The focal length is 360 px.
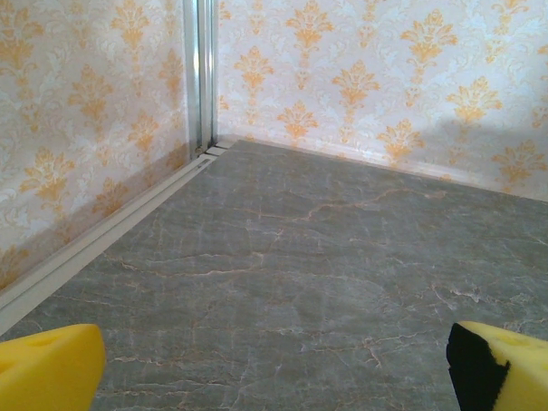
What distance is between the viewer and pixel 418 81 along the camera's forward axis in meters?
0.438

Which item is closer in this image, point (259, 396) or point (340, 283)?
point (259, 396)

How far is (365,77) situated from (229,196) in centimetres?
23.5

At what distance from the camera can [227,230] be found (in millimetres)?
333

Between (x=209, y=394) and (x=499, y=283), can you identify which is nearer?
(x=209, y=394)

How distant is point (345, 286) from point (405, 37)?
0.313 meters

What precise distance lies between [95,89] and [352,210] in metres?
0.295

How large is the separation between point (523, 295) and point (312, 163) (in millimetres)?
271

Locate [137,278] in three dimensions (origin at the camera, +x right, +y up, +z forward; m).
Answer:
(-0.106, -0.057, 0.271)

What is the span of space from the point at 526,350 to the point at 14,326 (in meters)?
0.274

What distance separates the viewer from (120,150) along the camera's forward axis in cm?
41.7

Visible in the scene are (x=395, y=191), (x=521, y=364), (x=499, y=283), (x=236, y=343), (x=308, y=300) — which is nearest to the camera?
(x=521, y=364)

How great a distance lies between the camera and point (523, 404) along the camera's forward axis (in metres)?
0.067

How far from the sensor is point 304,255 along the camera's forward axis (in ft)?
1.021

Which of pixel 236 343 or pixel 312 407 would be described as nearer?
pixel 312 407

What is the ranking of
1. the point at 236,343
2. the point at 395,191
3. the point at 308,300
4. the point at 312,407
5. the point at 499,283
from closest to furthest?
the point at 312,407 < the point at 236,343 < the point at 308,300 < the point at 499,283 < the point at 395,191

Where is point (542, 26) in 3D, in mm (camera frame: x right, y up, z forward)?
(279, 186, 378)

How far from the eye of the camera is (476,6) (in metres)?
0.388

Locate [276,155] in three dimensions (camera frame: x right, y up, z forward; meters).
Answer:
(0.004, 0.068, 0.490)

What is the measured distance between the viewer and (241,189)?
40.5 centimetres

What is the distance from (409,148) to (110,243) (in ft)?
1.249

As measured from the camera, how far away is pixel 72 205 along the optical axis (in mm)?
367

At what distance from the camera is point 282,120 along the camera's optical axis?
521 millimetres
